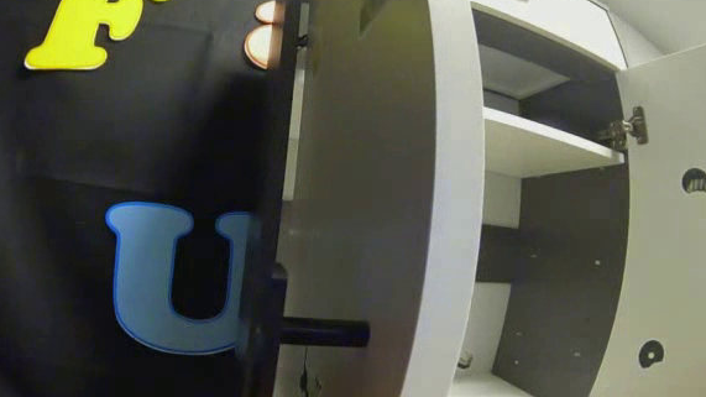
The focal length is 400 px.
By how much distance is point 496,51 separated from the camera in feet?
1.871

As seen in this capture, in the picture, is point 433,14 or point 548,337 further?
point 548,337

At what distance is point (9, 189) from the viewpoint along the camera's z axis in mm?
507

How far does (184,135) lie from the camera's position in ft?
2.126

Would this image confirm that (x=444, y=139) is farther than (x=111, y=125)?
No

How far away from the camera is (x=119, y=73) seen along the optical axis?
0.607m

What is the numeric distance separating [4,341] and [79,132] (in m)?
0.481

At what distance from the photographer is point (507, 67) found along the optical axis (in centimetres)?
62.7

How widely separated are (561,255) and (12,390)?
42.21 inches

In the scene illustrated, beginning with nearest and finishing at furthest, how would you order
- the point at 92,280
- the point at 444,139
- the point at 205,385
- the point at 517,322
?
the point at 444,139, the point at 92,280, the point at 205,385, the point at 517,322

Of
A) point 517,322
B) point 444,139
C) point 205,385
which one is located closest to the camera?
point 444,139

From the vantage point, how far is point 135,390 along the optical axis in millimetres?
571

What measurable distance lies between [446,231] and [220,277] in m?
0.628

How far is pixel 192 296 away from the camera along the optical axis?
24.88 inches

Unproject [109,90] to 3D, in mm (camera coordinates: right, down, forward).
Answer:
(-425, -238, 598)

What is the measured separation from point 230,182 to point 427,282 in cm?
62.4

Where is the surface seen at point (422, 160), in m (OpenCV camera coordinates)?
(0.019, -0.012, 0.109)

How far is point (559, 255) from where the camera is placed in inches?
25.08

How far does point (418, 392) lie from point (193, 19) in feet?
2.658

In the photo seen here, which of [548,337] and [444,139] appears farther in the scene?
[548,337]

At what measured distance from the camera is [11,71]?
515mm

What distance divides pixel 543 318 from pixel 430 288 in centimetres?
66.8

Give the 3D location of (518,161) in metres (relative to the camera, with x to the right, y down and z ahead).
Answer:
(0.283, -0.074, 0.629)
